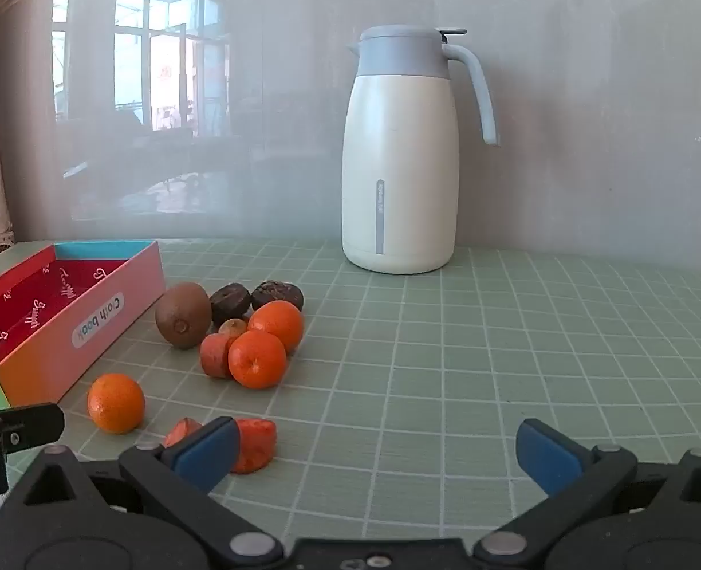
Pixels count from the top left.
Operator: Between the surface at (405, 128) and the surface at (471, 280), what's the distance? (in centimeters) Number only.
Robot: 17.3
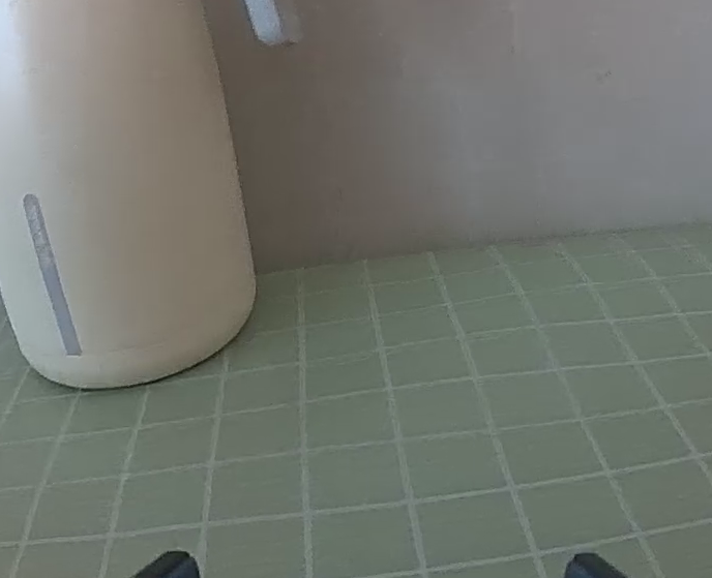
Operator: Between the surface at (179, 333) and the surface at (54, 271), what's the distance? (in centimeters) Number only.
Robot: 6.5
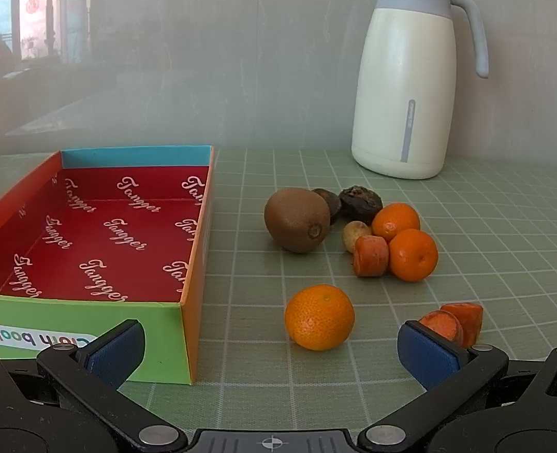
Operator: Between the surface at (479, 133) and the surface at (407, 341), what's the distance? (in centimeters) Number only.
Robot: 57.1
